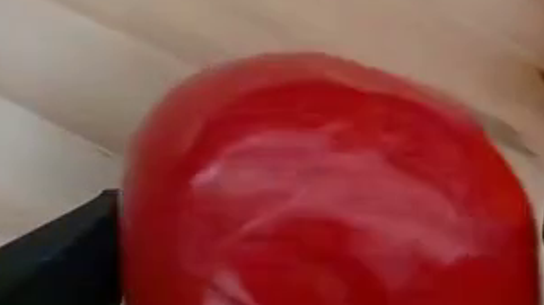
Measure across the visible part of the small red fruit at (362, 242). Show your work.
Physical size: about 6.7 cm
Edge pixels: (122, 242), (537, 242)
Apparent size = 537 - 122 = 415 px
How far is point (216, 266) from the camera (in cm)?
8.3
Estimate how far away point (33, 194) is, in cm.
14.5
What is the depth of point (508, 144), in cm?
15.9
